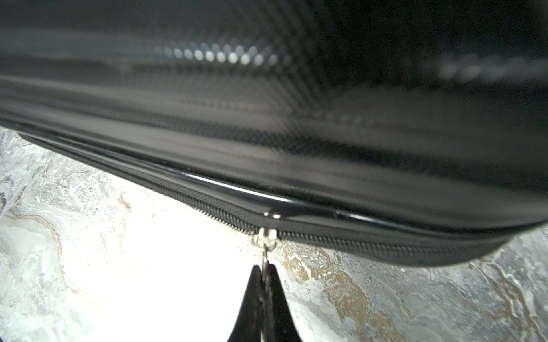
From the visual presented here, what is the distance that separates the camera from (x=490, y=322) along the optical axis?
0.136m

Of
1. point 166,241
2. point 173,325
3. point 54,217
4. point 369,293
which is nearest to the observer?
point 369,293

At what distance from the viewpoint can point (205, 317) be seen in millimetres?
173

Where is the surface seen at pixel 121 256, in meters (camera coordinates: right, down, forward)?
(-0.162, 0.090, 0.212)

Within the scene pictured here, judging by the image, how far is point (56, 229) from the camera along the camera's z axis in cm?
24.2

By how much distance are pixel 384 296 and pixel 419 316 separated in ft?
0.082

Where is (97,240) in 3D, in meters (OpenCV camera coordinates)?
(-0.200, 0.078, 0.225)

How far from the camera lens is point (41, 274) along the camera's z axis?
8.77 inches

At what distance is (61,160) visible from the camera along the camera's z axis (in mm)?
287

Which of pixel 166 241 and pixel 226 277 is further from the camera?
pixel 166 241

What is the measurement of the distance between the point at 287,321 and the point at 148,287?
19.3 cm

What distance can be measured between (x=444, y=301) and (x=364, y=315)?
0.060 m

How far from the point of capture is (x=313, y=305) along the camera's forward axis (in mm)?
160

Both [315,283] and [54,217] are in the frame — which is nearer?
[315,283]

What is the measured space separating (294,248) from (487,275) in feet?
0.481

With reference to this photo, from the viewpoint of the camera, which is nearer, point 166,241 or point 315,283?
point 315,283

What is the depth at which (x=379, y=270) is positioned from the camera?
0.160 metres

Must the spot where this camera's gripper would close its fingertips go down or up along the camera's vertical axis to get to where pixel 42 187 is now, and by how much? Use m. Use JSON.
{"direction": "up", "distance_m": 0.025}

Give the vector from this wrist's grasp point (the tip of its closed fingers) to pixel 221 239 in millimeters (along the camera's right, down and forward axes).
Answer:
(-48, 17, 101)

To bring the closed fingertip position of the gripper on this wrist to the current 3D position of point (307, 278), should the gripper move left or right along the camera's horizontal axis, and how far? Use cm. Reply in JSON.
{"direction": "right", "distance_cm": 3.4}

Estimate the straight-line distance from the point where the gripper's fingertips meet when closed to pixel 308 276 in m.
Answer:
0.089

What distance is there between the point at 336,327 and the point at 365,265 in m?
0.051

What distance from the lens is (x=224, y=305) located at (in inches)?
6.83

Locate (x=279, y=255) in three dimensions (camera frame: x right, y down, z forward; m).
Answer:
(0.011, 0.075, 0.180)

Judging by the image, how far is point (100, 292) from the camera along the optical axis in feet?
0.658

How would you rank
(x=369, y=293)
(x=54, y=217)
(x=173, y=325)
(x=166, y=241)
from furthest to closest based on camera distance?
(x=54, y=217)
(x=166, y=241)
(x=173, y=325)
(x=369, y=293)
